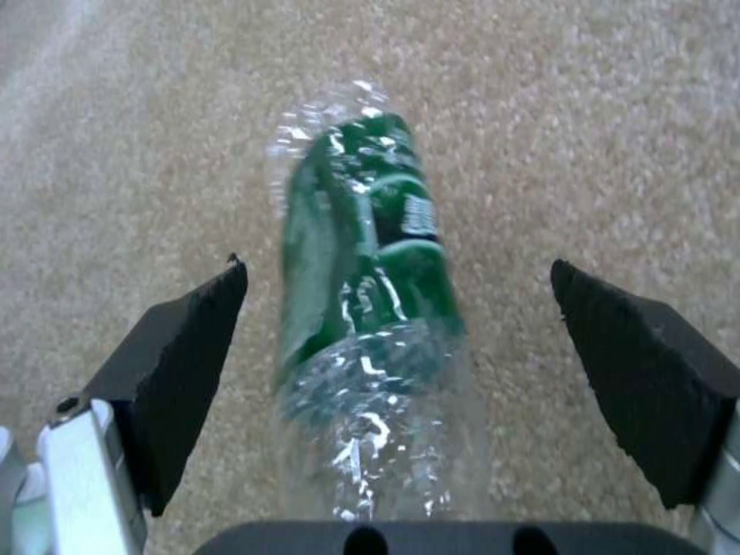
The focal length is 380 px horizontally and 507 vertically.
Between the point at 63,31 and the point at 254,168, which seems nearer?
the point at 254,168

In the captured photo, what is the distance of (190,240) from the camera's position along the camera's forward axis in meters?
0.209

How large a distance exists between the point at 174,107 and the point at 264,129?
103mm

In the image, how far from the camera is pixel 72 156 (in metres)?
0.317

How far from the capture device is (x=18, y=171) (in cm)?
35.3

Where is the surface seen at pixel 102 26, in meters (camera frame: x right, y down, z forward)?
(-0.297, -0.208, 0.416)

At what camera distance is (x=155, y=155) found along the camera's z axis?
261mm

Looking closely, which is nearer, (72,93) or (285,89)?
(285,89)

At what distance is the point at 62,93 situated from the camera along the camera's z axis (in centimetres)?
38.7

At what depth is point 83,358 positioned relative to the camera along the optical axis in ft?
0.684

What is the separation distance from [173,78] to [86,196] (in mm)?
93

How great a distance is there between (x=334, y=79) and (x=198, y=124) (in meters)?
0.103

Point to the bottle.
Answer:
(370,308)

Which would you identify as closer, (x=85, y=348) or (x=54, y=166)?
(x=85, y=348)

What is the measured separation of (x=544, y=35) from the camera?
171 mm

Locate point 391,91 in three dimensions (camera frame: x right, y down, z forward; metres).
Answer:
(0.011, -0.071, 0.193)

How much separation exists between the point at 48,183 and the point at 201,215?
0.687ft

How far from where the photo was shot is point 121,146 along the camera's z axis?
287mm
